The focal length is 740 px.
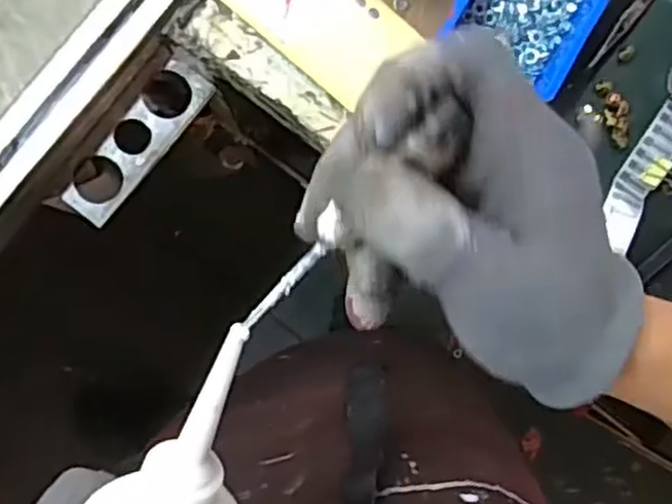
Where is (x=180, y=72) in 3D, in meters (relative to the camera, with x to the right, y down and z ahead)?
(-0.127, -0.148, 0.626)

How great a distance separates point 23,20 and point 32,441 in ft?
1.610

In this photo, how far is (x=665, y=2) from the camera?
58.1 centimetres

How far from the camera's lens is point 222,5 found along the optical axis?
0.562 m

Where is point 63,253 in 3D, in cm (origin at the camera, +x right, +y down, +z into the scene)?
(-28.5, 0.2, 81.0)

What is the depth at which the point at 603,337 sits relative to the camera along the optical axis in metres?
0.222

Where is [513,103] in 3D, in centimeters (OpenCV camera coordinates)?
(5.0, -4.2, 20.3)

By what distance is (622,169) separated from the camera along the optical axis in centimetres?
58.9

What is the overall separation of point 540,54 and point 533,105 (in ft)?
1.249

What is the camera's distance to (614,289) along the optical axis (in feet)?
0.740

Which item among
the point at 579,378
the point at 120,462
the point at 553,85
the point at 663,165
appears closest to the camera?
the point at 579,378

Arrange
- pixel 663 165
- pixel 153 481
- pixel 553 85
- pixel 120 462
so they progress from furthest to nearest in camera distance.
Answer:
pixel 120 462 → pixel 663 165 → pixel 553 85 → pixel 153 481

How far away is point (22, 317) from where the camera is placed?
2.746 feet

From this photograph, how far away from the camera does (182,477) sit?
276 millimetres

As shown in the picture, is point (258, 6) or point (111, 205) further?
point (111, 205)

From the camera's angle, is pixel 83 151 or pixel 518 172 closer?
pixel 518 172

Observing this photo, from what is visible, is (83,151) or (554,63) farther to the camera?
(83,151)

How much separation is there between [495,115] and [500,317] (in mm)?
59

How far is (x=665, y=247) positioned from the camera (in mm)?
582

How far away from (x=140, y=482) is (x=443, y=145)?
17.2 centimetres

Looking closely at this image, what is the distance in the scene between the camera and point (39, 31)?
0.571 m

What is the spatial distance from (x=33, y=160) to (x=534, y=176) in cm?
46.7

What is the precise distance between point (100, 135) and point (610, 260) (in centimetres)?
49.2
